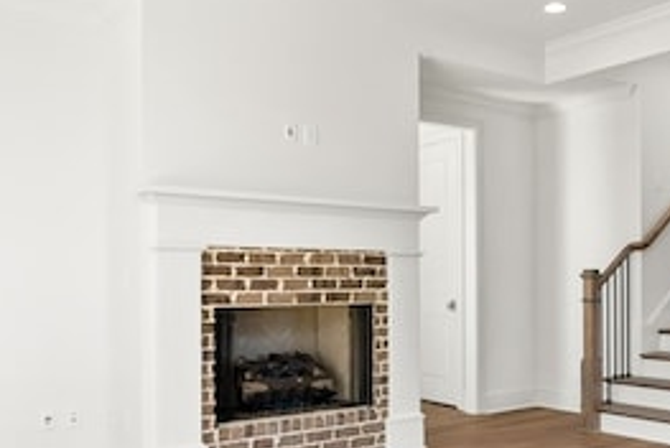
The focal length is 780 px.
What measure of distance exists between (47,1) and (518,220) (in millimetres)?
3713

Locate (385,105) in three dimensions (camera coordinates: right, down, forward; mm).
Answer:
(336, -715, 4840)

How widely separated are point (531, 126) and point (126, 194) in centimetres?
355

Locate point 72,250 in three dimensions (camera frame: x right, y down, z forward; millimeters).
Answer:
(-1402, 164, 4589)

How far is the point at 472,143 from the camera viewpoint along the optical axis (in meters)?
6.17

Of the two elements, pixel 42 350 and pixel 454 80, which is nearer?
pixel 42 350

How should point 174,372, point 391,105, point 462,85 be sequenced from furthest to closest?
point 462,85, point 391,105, point 174,372

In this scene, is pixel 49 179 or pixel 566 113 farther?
pixel 566 113

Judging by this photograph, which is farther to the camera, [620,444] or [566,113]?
[566,113]

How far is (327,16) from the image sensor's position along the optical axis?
4.65 m

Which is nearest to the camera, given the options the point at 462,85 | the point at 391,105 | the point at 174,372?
the point at 174,372

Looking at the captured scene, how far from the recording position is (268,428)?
4316mm

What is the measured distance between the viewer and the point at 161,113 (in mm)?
4197

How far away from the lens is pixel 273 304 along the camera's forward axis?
4.38 m

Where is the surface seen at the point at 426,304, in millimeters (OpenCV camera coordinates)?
(813, 700, 6671)

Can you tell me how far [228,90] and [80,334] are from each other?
158cm

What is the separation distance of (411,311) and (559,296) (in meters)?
1.97

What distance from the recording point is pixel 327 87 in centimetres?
464

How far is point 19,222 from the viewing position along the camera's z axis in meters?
4.48

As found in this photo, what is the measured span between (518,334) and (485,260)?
2.32 feet

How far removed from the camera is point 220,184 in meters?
4.31

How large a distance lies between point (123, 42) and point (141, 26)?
36 cm

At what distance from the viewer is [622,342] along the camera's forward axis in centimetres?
559
